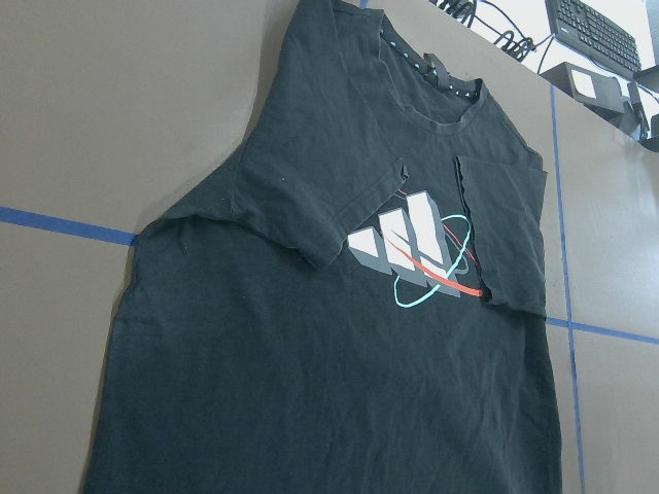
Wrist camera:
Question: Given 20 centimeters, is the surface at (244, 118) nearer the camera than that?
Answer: no

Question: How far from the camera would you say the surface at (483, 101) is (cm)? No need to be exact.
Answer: 65 centimeters

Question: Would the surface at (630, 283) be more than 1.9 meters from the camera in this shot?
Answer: no

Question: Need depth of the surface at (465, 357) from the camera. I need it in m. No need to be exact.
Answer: 0.54 meters

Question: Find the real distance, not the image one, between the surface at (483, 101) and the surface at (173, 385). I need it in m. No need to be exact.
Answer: 0.53 meters

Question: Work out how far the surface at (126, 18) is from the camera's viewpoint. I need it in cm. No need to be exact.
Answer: 39 centimeters

